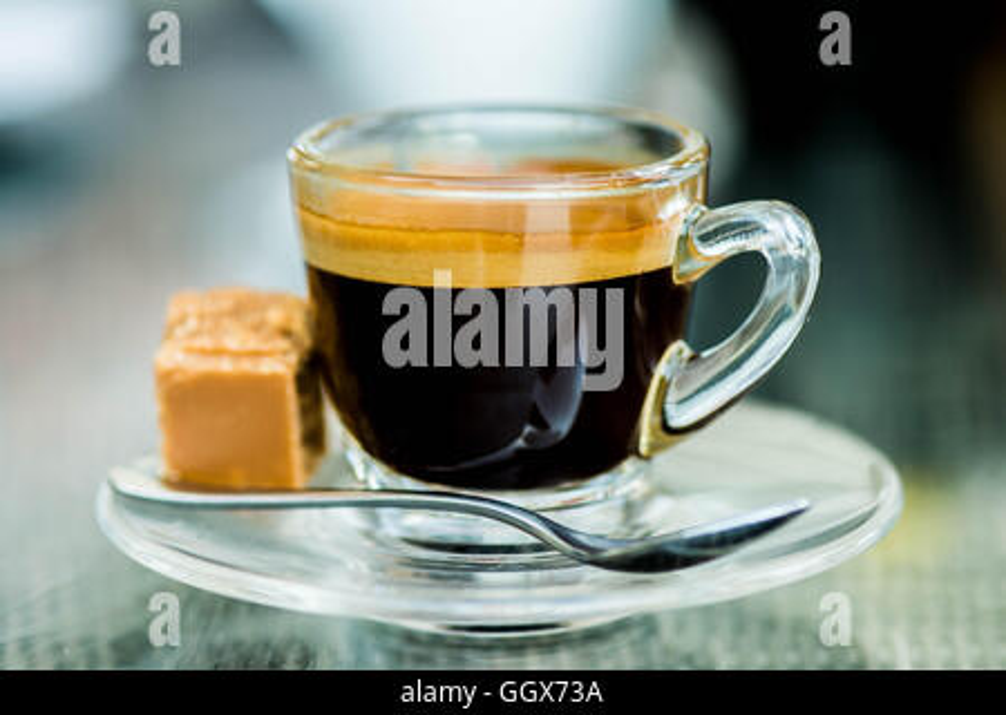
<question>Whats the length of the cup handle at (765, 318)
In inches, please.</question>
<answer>approx. 1.4 inches</answer>
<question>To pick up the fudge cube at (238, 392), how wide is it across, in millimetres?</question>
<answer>approx. 25 millimetres</answer>
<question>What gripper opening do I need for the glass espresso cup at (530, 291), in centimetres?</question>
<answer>approx. 5.8 centimetres</answer>
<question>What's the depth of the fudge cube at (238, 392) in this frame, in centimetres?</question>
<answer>approx. 31.1 centimetres</answer>
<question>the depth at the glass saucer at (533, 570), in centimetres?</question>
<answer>approx. 28.4 centimetres</answer>
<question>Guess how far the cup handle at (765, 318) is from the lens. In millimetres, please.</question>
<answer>approx. 304 millimetres</answer>
